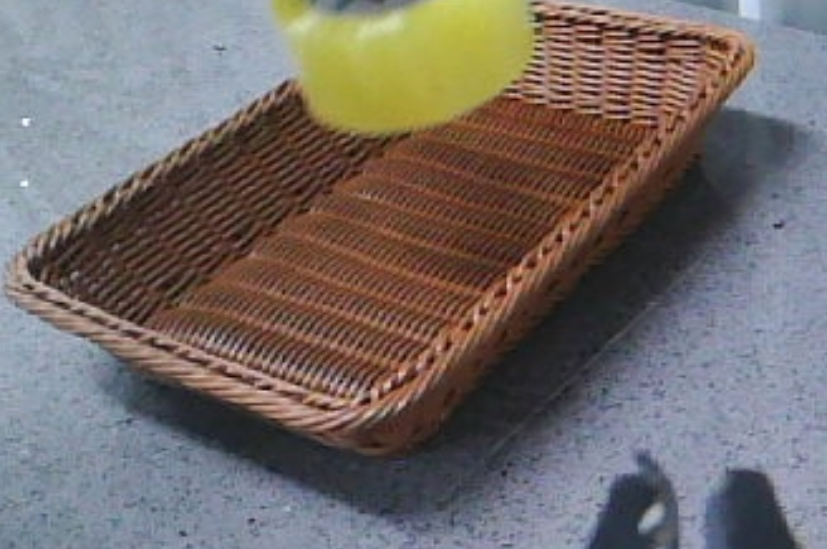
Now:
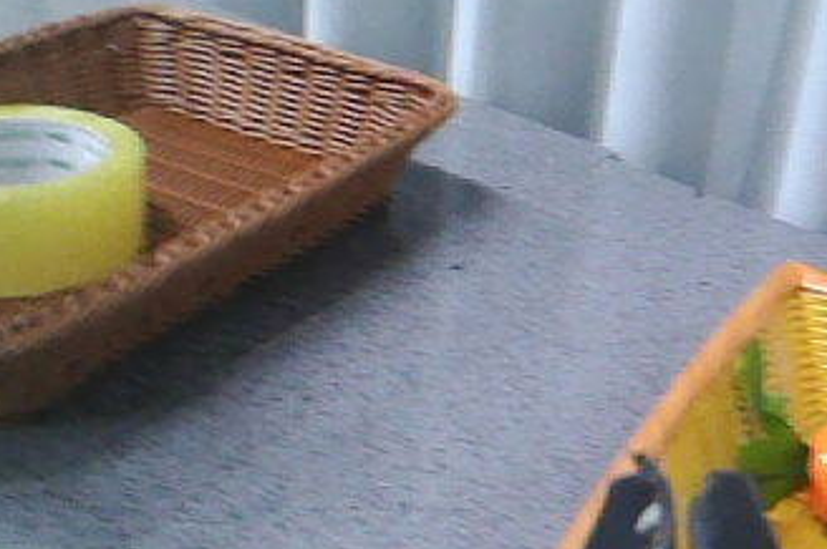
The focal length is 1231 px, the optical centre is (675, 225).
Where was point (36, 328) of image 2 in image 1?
[413, 381]
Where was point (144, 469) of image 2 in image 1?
[529, 488]
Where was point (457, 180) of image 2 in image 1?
[762, 120]
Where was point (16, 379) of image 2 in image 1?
[405, 421]
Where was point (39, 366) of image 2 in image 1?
[422, 406]
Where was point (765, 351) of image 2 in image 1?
out of view
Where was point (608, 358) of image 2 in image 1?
out of view
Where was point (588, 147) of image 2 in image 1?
out of view
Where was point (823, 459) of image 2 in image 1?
out of view
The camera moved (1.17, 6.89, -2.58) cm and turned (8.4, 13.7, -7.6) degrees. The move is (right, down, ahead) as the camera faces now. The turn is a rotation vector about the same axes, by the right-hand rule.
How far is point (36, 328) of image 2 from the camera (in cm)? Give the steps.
Match in image 1: (413, 381)
Lens distortion: small
With the camera's turn undone = (413, 381) rotated by (-8.4, -13.7, 7.6) degrees = (35, 530)
Disparity in y = 530 - 328 = 202 px
Pixels from centre = 530 - 225 = 305 px
Depth = (focal length × move down - pixels from centre × move ahead) / disparity = (1231 × 6.89 - 305 × (-2.58)) / 202 = (8481.59 - (-786.9)) / 202 = 9268.49 / 202 = 45.9 cm
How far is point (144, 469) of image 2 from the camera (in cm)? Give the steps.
Match in image 1: (529, 488)
Lens distortion: small
With the camera's turn undone = (529, 488) rotated by (-8.4, -13.7, 7.6) degrees = (151, 663)
Disparity in y = 663 - 469 = 194 px
Pixels from centre = 663 - 225 = 438 px
Depth = (focal length × move down - pixels from centre × move ahead) / disparity = (1231 × 6.89 - 438 × (-2.58)) / 194 = (8481.59 - (-1130.04)) / 194 = 9611.63 / 194 = 49.5 cm
